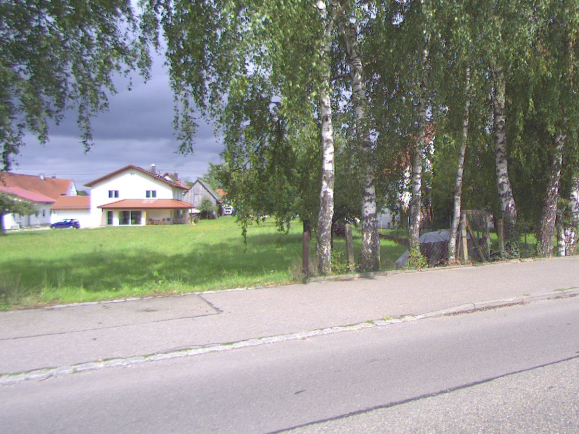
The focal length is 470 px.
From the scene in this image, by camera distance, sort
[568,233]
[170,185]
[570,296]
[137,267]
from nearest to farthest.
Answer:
[570,296], [568,233], [137,267], [170,185]

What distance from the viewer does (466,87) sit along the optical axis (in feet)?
28.7

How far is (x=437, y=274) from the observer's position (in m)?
8.54

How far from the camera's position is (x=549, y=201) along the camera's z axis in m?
11.0

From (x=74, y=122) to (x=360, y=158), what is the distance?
558cm

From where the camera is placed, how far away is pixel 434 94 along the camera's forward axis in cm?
746

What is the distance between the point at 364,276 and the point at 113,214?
227ft

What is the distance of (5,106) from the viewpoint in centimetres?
777

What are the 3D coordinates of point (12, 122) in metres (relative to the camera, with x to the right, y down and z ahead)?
(-4.41, -1.49, 8.33)

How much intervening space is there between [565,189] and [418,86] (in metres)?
6.54

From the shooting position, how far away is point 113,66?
7.79 meters

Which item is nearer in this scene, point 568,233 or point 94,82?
point 94,82

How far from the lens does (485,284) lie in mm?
7561

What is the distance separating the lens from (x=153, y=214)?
74709 millimetres

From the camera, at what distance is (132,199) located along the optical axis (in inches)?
2873

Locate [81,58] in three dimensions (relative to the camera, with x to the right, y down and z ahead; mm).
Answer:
(-3141, -2345, 7724)

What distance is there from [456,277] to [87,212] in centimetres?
8170

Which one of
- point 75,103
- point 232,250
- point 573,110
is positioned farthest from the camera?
point 232,250

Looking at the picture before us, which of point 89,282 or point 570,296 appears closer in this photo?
point 570,296

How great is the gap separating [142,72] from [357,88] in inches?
175

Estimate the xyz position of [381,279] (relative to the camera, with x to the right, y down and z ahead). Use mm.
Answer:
(1611, 1047, 8129)

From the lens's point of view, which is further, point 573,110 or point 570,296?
point 573,110

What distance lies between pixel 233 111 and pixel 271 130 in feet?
3.74
